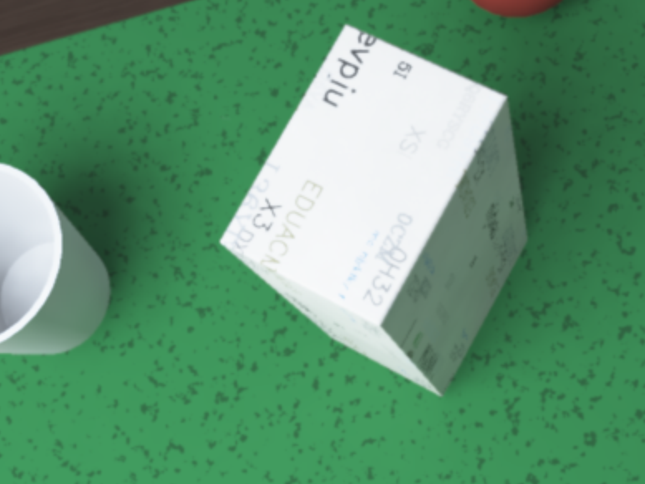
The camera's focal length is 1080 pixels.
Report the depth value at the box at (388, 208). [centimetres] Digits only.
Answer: 35.7
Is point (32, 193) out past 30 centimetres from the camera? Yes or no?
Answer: yes
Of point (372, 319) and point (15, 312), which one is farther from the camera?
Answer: point (15, 312)
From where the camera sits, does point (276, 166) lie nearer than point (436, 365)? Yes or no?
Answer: yes
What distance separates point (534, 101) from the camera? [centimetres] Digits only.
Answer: 54.5
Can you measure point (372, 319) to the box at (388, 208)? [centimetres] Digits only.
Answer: 3.8
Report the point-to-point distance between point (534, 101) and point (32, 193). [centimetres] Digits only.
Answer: 25.0
